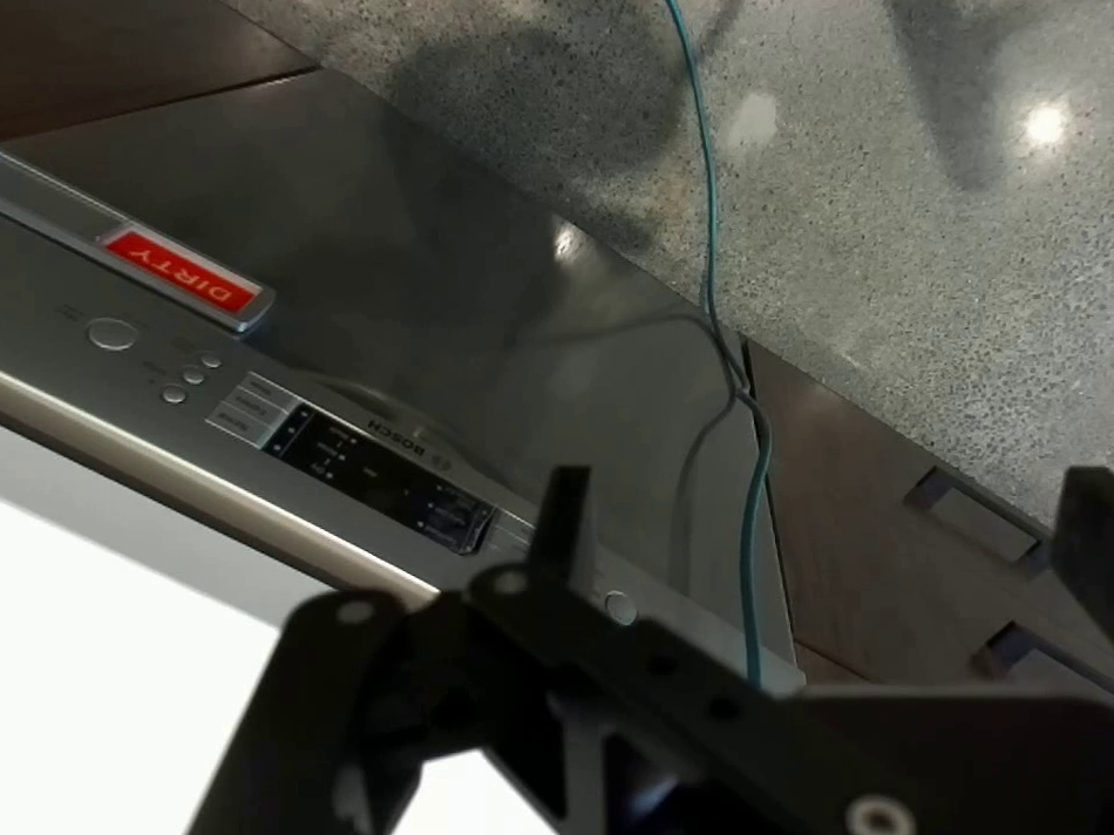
Which side of the ctrl display, right or left from the camera's view, is nearer to the large round button located at [109, 332] for a hand to reach in?
[a] right
[b] left
=> b
If motion from the large round button located at [109, 332]'s position to the ctrl display's position continued one more equal step, would it end up to the left or right of the ctrl display?
[a] left
[b] right
=> b
As a diptych made by cutting this image in two, which panel omits the red sign, right or left?
[a] left
[b] right
=> b
Relative to the red sign, is steering to the right a move away from or toward it?
[a] toward
[b] away from
=> b
